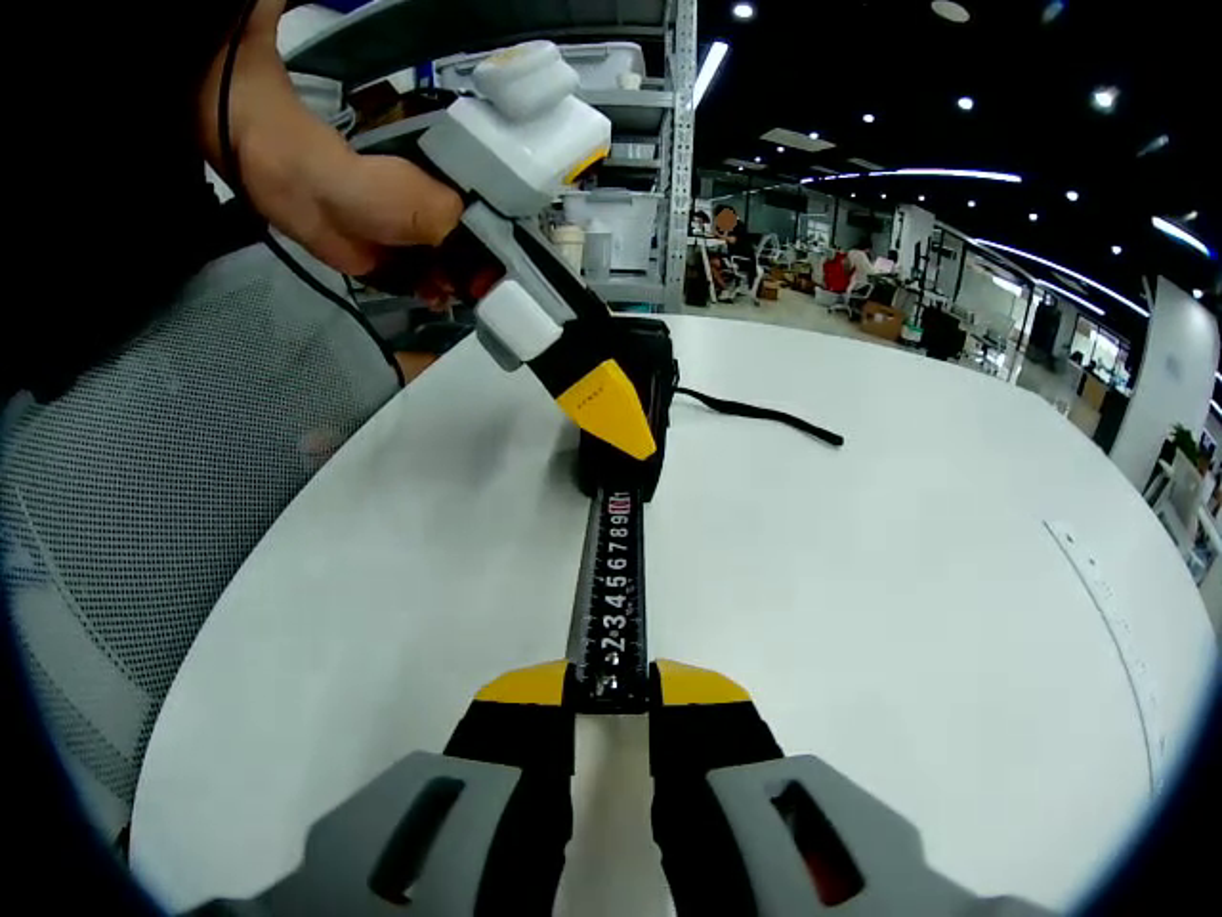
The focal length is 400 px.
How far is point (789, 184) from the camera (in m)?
4.601
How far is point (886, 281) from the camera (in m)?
3.597
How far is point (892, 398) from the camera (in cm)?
36.0
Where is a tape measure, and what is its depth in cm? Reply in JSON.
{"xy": [608, 612], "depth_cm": 13.9}
